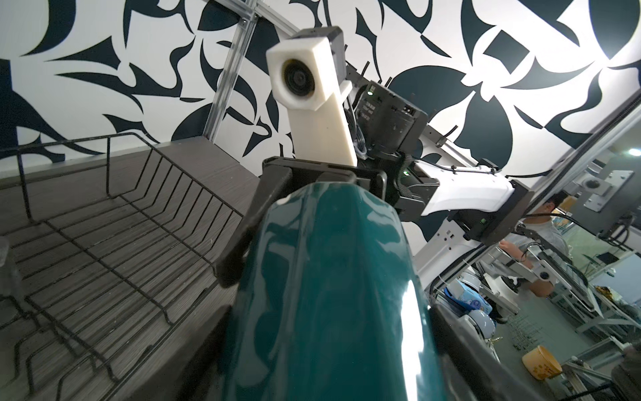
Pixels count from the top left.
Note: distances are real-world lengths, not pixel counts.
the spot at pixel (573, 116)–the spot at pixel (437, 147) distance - 34.3 cm
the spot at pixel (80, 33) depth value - 40.2 cm
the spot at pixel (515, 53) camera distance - 59.3 cm
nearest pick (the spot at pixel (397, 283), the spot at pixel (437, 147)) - the spot at pixel (397, 283)
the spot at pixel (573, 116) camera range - 60.7 cm
